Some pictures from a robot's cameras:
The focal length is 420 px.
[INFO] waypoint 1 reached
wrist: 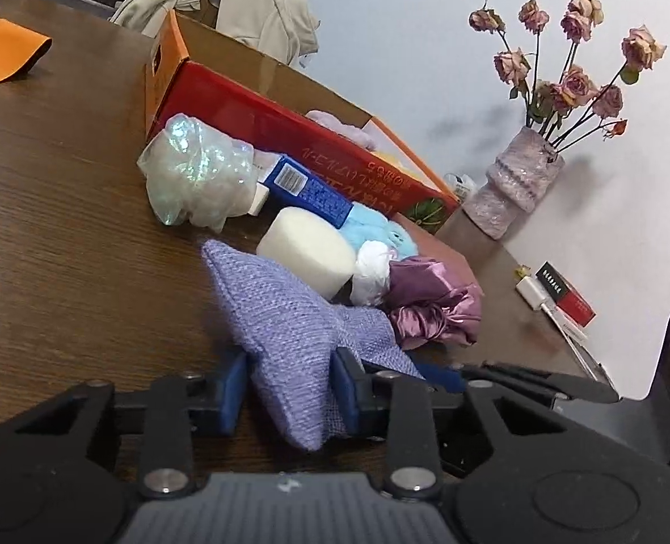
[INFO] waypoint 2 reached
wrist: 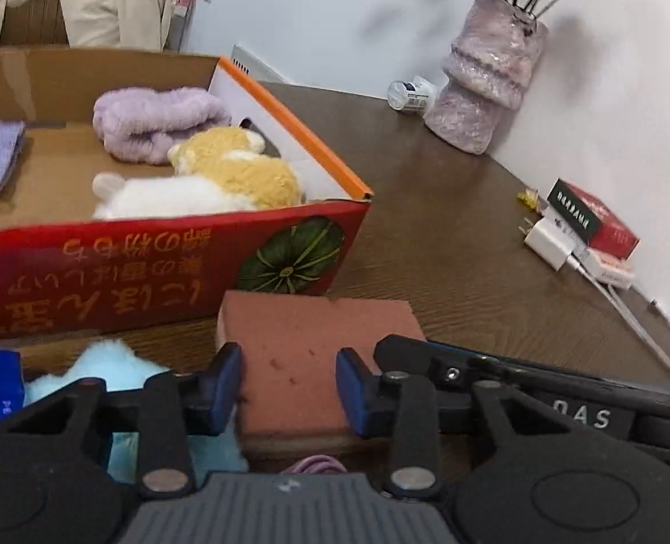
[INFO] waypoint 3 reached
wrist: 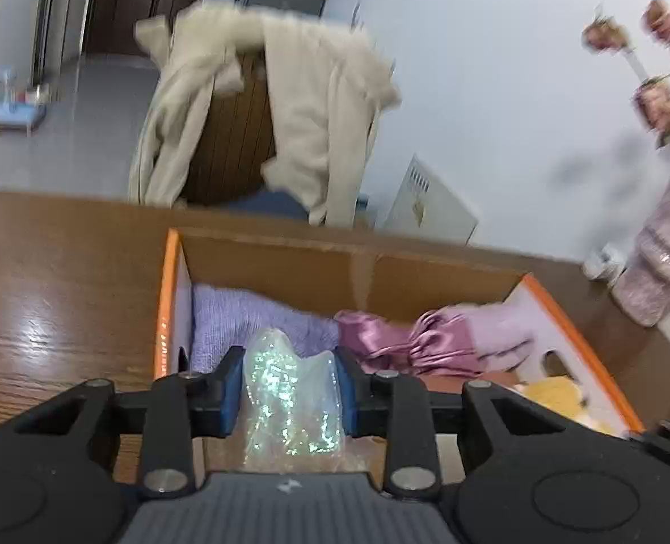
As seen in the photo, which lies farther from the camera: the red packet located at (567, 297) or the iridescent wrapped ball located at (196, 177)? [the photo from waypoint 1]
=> the red packet
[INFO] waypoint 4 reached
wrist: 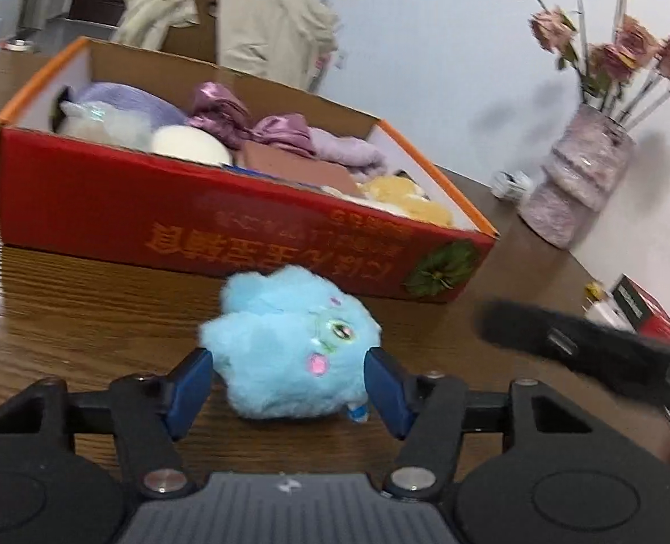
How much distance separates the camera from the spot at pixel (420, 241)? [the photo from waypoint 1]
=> 38.0 cm
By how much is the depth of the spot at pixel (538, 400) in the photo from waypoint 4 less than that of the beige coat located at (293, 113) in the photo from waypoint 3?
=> 77.7 cm
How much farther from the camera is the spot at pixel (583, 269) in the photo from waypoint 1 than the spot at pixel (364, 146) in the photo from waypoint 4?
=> 34.9 cm
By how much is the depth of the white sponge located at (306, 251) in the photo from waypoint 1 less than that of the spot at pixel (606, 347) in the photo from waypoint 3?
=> 23.6 cm
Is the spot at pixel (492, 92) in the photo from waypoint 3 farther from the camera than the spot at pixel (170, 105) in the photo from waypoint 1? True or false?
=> true
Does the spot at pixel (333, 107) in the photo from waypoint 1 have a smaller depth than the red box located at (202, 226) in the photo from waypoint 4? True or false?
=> false
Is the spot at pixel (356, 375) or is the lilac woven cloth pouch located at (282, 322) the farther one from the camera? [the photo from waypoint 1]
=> the lilac woven cloth pouch located at (282, 322)
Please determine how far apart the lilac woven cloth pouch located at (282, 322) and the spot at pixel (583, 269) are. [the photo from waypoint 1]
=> 81.4 cm
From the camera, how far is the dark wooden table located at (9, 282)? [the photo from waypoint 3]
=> 25.4 cm
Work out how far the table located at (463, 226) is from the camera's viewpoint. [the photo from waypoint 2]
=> 40.0 cm
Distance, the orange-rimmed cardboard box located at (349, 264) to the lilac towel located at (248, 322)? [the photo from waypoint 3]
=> 10.0 cm
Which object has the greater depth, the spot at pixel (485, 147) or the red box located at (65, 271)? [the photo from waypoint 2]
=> the spot at pixel (485, 147)
